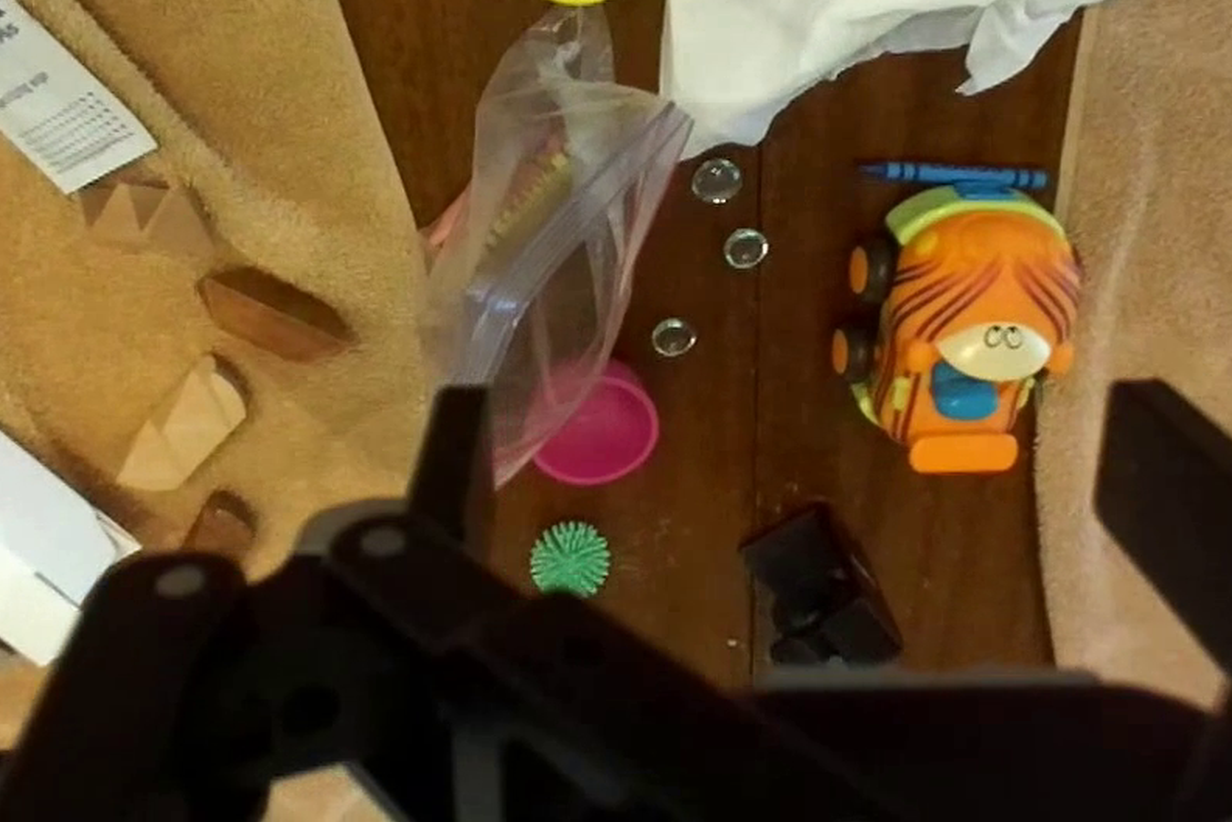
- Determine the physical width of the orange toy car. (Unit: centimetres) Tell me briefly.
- The orange toy car: about 8.0 cm.
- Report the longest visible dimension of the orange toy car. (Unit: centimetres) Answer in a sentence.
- It's 12.6 cm long.
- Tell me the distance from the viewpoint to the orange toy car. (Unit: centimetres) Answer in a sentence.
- It's 45.7 cm away.
